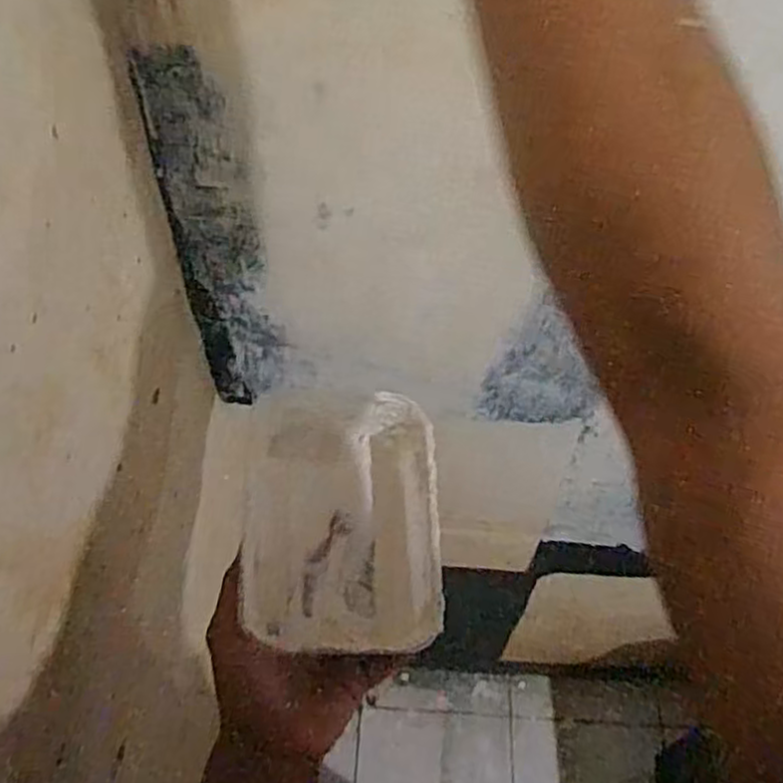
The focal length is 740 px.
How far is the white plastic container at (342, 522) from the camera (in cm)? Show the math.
Endpoints: (340, 396), (340, 653)
Real size ≈ 16.8 cm
Size in the image = 653 - 396 = 257 px
Depth = focal length × real size / size in the image = 740 × 16.8 / 257 = 48.4 cm
